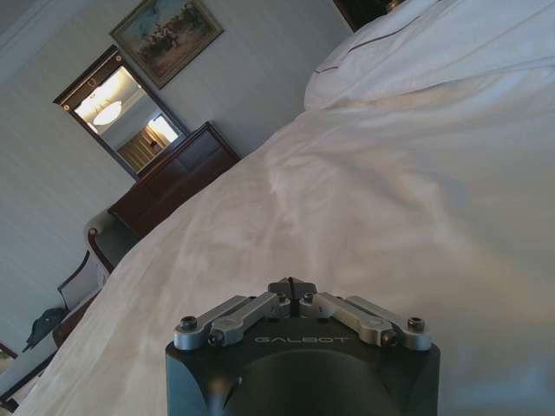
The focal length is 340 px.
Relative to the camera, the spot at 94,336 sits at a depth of 699mm.
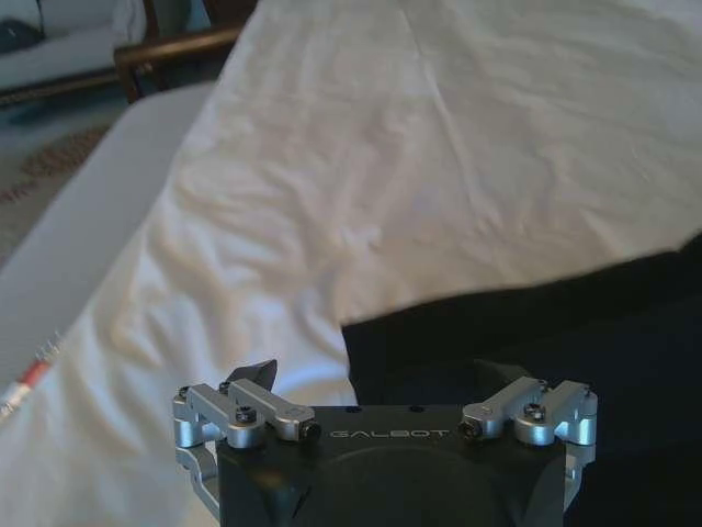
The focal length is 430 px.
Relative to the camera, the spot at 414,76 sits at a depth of 660mm.
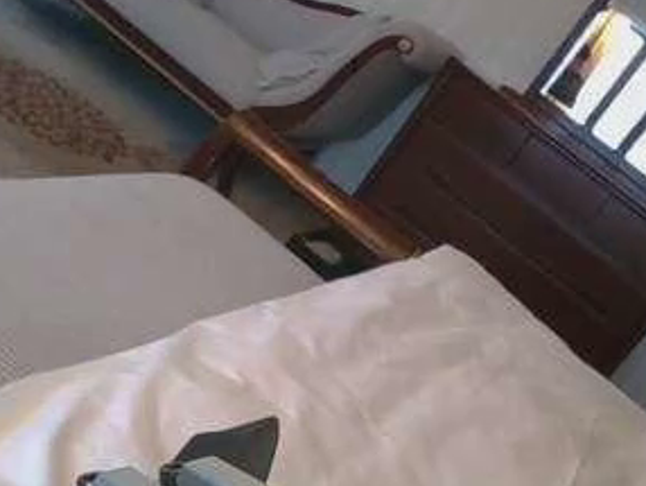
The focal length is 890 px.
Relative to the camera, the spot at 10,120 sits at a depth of 2603mm.
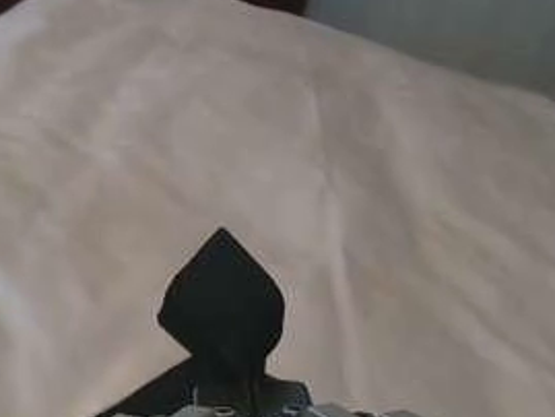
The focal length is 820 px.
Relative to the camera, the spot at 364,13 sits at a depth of 3348mm.
